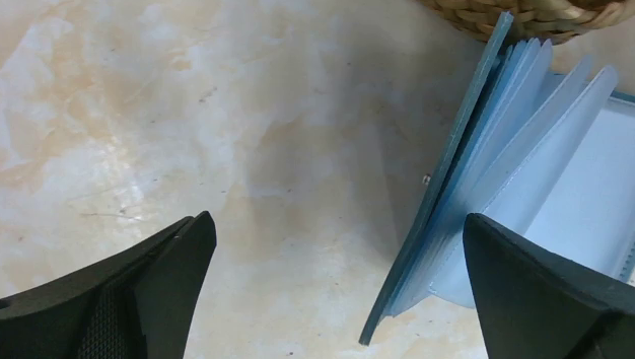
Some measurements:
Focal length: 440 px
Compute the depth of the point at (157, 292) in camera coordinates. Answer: 0.109 meters.
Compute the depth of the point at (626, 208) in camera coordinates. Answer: 0.169 meters.
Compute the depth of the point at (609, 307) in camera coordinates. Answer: 0.070 meters.
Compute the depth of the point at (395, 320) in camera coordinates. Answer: 0.204 meters.
